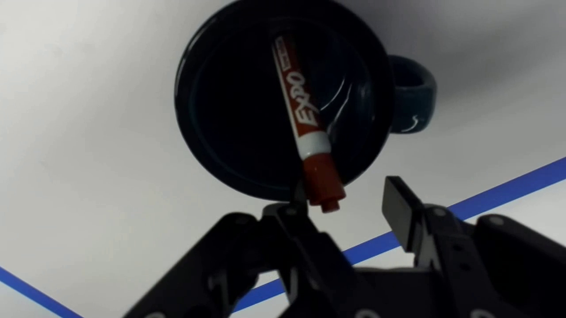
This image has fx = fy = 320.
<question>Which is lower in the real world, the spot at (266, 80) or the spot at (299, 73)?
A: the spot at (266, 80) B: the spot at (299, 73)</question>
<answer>A</answer>
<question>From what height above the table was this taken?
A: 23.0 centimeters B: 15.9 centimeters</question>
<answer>A</answer>
